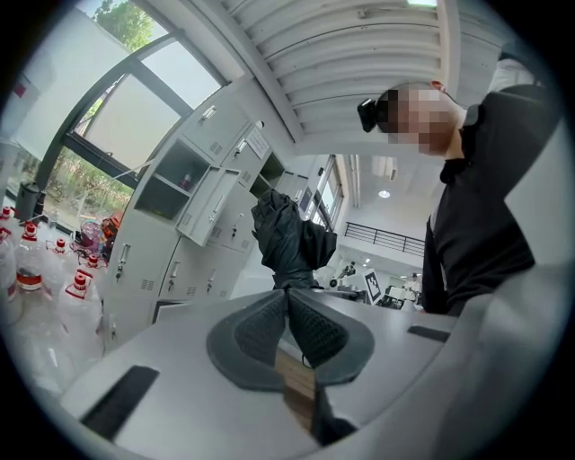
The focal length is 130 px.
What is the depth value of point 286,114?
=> The photo places point 286,114 at a depth of 158.9 centimetres.
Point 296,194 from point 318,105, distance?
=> A straight line from point 296,194 to point 318,105 would be 139.1 centimetres long.
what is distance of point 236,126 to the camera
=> The photo places point 236,126 at a depth of 76.6 centimetres.
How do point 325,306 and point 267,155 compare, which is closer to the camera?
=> Of point 325,306 and point 267,155, the shallower in depth is point 325,306.
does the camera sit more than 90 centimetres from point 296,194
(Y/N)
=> Y
